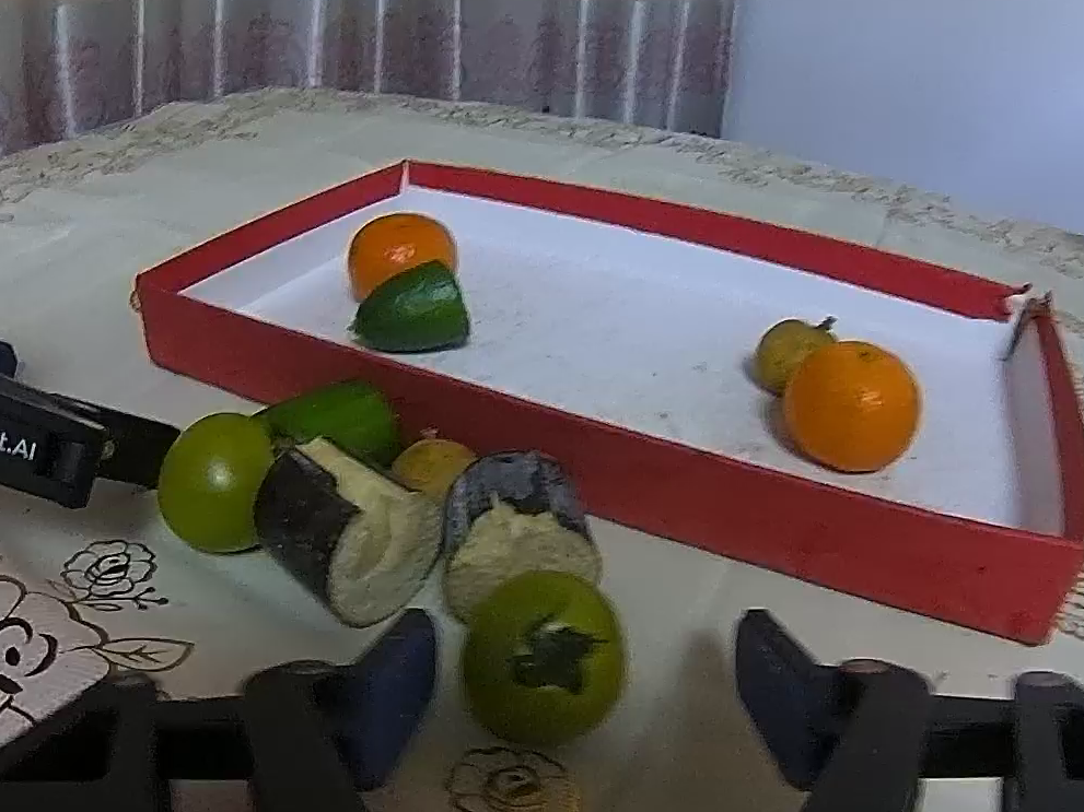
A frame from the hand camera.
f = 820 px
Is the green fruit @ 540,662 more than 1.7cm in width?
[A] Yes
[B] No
[A] Yes

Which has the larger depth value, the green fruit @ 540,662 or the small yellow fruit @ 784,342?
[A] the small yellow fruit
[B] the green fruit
[A] the small yellow fruit

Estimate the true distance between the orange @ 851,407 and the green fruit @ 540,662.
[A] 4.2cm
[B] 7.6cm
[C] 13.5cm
[C] 13.5cm

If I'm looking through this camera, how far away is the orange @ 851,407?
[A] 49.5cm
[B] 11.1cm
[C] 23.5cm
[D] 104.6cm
[C] 23.5cm

